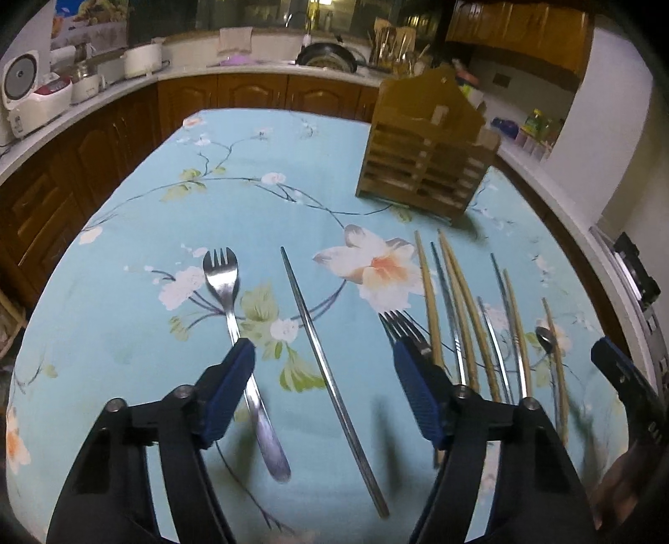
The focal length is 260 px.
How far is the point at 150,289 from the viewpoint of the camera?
17.3cm

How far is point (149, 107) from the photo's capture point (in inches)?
34.55

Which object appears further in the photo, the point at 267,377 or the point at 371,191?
the point at 371,191

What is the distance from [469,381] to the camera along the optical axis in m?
0.166

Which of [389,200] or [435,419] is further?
[389,200]

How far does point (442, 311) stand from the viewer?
0.208 m

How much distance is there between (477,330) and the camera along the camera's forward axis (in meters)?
0.198

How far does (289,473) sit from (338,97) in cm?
133.7

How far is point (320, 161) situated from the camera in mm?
346

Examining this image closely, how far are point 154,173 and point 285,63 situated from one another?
1463mm

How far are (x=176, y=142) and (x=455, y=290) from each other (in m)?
0.466

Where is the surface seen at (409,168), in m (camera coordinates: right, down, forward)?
(0.099, -0.119, 0.261)

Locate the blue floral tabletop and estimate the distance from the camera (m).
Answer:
(251, 201), 0.261 m

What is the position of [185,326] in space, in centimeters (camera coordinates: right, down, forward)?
(-9.6, 3.6, 16.2)

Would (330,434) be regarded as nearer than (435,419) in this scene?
No

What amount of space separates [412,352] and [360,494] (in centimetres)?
9.9

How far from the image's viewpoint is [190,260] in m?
0.199

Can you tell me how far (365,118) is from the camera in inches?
43.89
